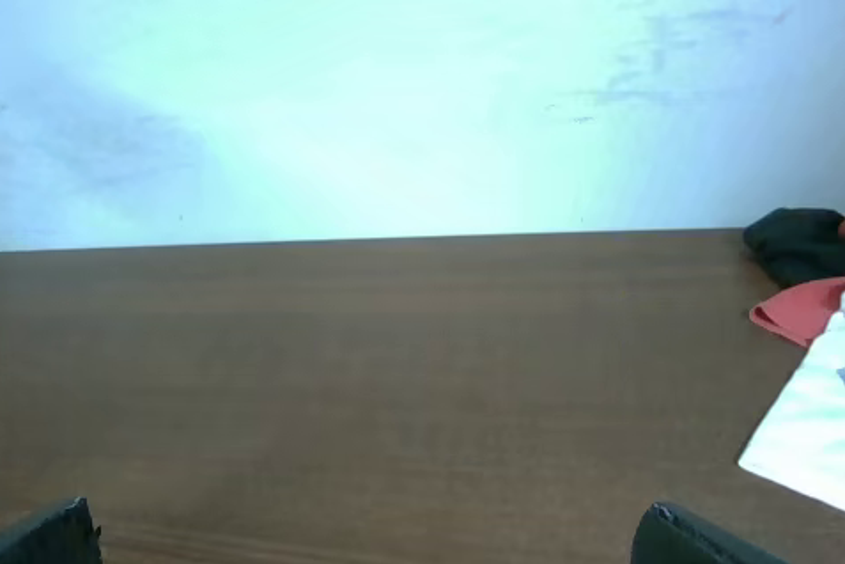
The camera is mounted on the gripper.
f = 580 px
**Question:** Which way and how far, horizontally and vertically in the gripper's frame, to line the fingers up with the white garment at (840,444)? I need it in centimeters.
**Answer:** 26.8 to the right / 12.8 down

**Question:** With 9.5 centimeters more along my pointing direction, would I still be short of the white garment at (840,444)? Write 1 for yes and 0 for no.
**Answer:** 1

